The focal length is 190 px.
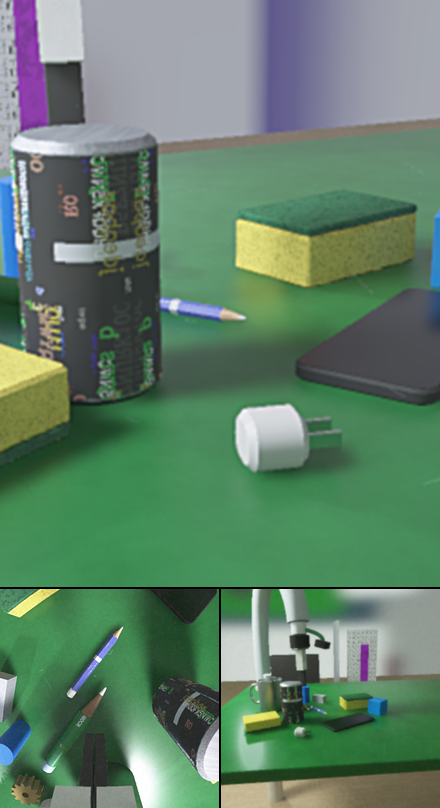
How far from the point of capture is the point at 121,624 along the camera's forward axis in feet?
0.666

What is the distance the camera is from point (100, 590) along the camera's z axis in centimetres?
19.0

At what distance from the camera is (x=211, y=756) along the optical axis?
115mm

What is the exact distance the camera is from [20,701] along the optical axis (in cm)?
21.8

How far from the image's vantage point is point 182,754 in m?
0.258

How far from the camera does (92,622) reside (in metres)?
0.200

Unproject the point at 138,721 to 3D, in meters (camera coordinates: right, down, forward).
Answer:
(0.037, 0.028, 0.236)

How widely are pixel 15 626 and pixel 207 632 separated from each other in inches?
9.36

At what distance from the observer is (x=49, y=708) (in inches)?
8.77

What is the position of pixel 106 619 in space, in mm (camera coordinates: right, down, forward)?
(-2, -89, 200)

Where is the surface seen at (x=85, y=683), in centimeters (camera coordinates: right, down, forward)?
(-2.8, -1.8, 21.8)

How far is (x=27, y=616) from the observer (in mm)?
191

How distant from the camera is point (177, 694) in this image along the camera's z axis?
0.573 feet
